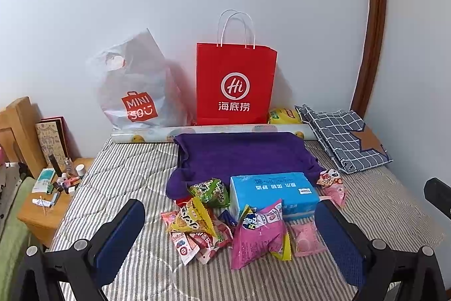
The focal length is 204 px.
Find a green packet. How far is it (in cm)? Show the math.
Pixel: (210, 193)
Edge pixels: (204, 181), (214, 208)
Span in the image = √((214 − 204)² + (208 − 181)²) = 29 px
Physical span ≈ 5.2 cm
Distance = focal length × physical span / span in the image = 204 × 5.2 / 29 = 36.6 cm
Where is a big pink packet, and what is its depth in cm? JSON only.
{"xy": [259, 235], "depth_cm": 27.0}
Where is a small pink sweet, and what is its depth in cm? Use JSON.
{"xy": [303, 238], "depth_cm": 29.8}
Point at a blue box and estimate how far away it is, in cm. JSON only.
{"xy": [272, 190], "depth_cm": 35.0}
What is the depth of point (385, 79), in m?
0.612
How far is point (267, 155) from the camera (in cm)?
54.7
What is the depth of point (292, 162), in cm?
52.1
